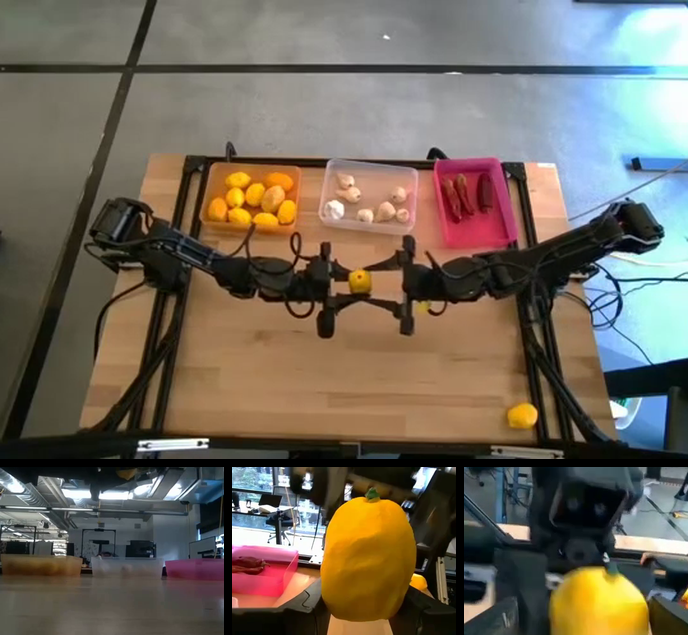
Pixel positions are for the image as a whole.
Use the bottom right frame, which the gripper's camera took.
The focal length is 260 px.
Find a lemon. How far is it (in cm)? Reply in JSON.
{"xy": [598, 632], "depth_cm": 9.7}
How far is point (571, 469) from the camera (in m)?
0.146
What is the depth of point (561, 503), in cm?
15.4
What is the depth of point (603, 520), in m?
0.165
